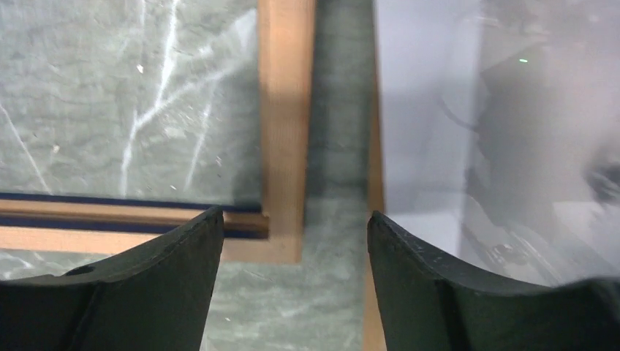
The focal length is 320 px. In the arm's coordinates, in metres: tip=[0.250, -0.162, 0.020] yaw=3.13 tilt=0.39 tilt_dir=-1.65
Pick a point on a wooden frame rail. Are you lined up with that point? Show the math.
Wooden frame rail: pixel (285, 16)
Where the gripper would land: (296, 214)
Gap right in the image ~ -0.003 m
Gap up in the image ~ 0.083 m
Image right, in the arm's axes = (cos(yaw), sin(yaw)) = (cos(3.13), sin(3.13)) = (-1.000, 0.012)
Image up, in the arm's axes = (-sin(yaw), cos(yaw)) = (-0.012, -1.000)
Move = gap right * image right + gap up * image up = -0.003 * (-1.000, 0.012) + 0.083 * (-0.012, -1.000) = (0.002, -0.083) m
Goal = tip + move = (0.250, -0.162) + (0.002, -0.083) = (0.252, -0.245) m
Distance to move = sqrt(0.002**2 + (-0.083)**2) = 0.083 m
Lined up (within 0.02 m)? 0.083 >= 0.02, so no
